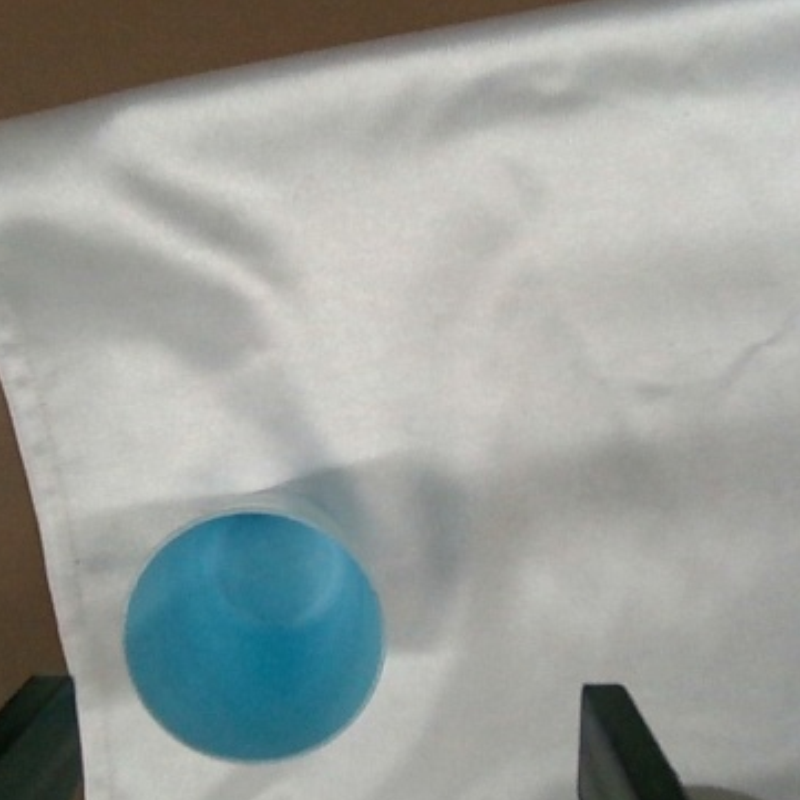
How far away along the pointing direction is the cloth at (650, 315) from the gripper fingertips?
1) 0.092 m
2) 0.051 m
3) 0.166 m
3
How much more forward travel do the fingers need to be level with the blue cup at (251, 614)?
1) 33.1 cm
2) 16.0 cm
2
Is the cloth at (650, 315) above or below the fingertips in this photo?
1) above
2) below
1
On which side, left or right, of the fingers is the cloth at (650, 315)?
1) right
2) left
1
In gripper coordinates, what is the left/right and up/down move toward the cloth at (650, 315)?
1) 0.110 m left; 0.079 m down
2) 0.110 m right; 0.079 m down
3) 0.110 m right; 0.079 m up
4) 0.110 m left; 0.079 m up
3
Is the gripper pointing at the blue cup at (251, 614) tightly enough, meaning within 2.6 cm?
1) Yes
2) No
2
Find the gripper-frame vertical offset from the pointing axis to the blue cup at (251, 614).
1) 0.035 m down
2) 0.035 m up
1
